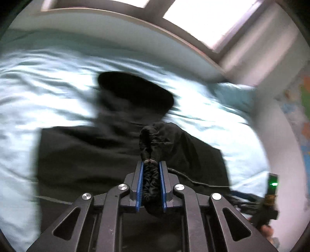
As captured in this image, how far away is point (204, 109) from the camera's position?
60.6 centimetres

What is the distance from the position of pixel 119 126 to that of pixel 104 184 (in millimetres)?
149

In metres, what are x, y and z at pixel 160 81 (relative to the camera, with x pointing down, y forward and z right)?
(-0.244, 0.550, 0.039)

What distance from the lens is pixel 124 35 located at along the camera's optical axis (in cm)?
45.1

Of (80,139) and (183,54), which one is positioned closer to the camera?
(80,139)

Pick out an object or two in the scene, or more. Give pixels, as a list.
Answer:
- headboard (135, 28)

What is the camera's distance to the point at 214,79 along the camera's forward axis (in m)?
0.74

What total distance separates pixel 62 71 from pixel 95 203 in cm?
47.7

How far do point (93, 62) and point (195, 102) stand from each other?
1.776 feet

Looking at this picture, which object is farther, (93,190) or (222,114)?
(222,114)

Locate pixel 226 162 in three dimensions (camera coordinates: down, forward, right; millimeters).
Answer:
(142, 476, 350)

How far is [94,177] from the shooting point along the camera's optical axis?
0.23 m

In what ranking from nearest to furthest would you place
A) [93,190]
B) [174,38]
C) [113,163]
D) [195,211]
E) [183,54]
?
1. [195,211]
2. [93,190]
3. [113,163]
4. [174,38]
5. [183,54]

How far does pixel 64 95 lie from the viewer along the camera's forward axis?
0.29 metres

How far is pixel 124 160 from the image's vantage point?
11.20 inches

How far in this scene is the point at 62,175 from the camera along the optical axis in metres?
0.18

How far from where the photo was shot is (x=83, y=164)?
22.6 cm

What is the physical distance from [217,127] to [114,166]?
0.53 metres
